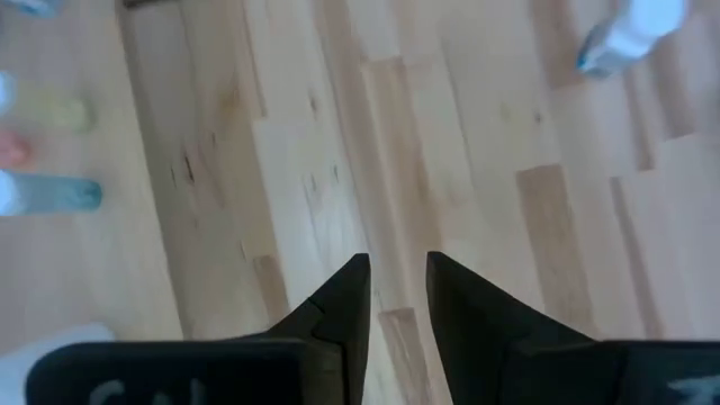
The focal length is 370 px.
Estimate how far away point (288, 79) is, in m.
0.40
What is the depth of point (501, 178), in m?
0.38
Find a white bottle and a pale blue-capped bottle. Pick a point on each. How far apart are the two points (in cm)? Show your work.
White bottle: pixel (623, 38), depth ~ 30.2 cm
Pale blue-capped bottle: pixel (34, 192), depth ~ 20.9 cm
Gap across the image ~ 43.0 cm
Depth gap = 30.2 - 20.9 = 9.3 cm
Distance = sqrt(gap across the image**2 + depth gap**2) = sqrt(43.0**2 + 9.3**2) = 44.0 cm
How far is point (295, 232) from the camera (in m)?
0.40
